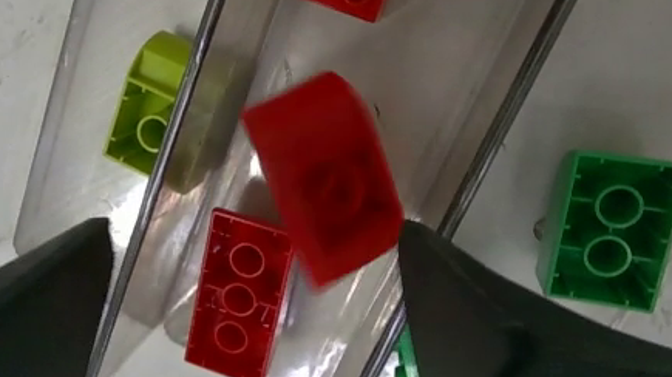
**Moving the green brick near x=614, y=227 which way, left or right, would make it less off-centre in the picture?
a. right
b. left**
b

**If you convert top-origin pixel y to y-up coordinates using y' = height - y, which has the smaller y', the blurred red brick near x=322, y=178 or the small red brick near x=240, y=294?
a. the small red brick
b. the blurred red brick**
a

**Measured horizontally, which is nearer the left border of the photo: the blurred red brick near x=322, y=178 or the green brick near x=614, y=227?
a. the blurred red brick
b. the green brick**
a

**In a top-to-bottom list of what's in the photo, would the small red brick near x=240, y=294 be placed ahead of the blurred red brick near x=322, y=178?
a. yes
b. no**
b

